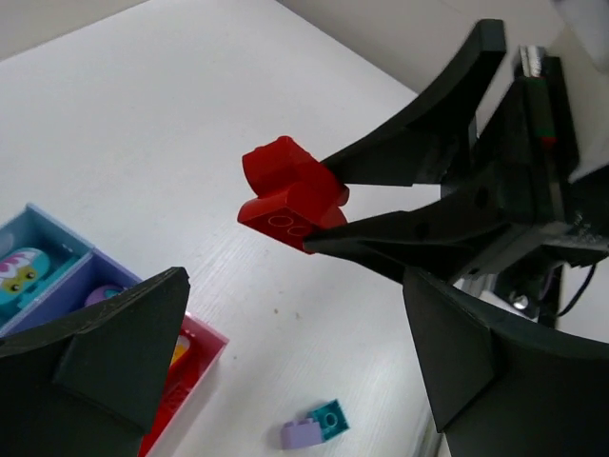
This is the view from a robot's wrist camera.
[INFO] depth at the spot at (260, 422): 37.4 cm.
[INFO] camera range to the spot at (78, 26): 55.2 cm.
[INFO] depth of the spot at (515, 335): 7.7 cm.
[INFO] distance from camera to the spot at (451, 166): 20.4 cm.
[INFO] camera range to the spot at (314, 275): 47.8 cm.
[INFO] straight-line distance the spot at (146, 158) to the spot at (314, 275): 26.7 cm.
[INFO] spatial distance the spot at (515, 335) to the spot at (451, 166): 14.5 cm.
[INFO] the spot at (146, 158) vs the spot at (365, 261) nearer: The spot at (365, 261).
